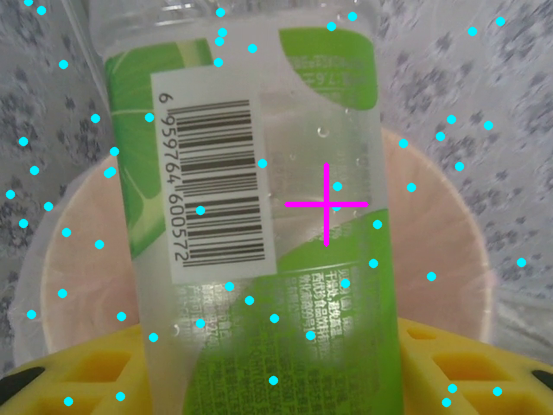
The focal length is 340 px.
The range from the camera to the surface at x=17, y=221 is 292 millimetres.
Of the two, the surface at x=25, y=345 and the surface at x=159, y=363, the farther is the surface at x=25, y=345.
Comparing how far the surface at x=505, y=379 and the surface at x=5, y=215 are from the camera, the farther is the surface at x=5, y=215.
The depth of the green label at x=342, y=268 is 57 millimetres.
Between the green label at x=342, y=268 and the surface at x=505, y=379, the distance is 38 millimetres.
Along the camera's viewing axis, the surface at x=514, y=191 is 386 millimetres out.
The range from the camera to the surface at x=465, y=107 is 325 millimetres.
